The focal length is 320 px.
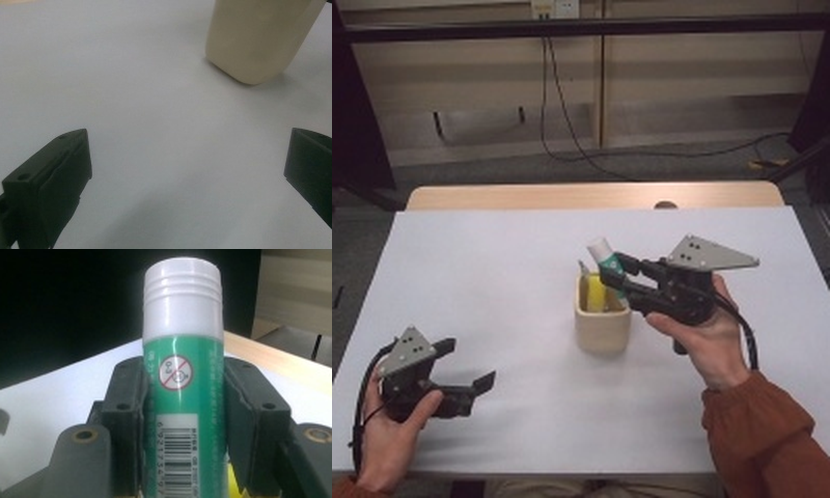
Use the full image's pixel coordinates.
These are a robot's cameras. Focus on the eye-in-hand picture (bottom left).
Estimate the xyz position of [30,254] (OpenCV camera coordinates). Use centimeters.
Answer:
(-35.2, -31.0, 81.3)

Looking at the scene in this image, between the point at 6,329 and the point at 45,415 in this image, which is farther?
the point at 6,329

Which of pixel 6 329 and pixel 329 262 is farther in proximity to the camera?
pixel 329 262

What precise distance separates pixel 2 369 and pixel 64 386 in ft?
1.518

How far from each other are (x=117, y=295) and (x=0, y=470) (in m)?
0.750

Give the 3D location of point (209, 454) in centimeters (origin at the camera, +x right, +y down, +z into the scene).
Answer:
(1.0, 1.9, 7.8)

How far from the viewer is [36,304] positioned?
85.5 cm

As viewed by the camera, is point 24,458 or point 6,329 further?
point 6,329

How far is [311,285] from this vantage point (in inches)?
57.90

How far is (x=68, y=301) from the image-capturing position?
90.9 cm

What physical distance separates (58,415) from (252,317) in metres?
1.125

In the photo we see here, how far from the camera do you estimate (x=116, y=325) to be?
3.351 ft

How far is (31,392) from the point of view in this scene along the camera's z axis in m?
0.476

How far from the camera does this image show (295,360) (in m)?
0.528

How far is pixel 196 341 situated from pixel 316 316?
160.8 centimetres

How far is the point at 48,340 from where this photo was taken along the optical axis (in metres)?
0.901

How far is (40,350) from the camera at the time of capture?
895mm
